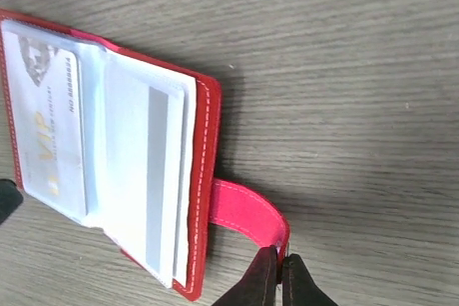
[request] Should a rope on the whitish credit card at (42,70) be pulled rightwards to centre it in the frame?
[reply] yes
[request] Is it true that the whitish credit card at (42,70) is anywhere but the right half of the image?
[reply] yes
